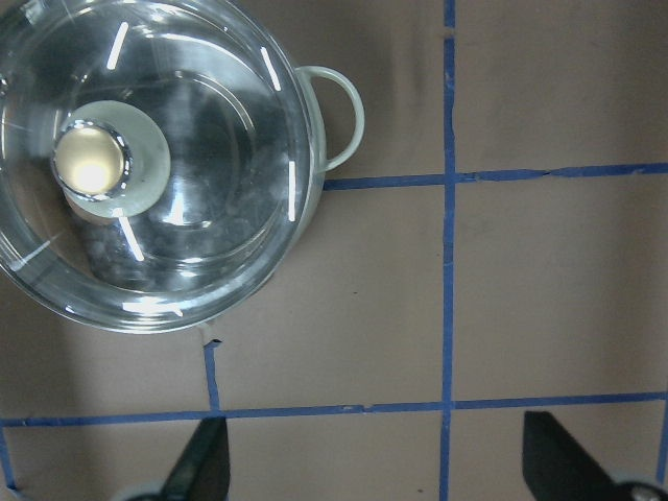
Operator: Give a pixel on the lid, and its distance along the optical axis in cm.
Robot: column 157, row 166, 28.6 cm
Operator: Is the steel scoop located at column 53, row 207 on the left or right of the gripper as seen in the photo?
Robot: not in this picture
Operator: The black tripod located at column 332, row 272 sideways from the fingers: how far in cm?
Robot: not visible
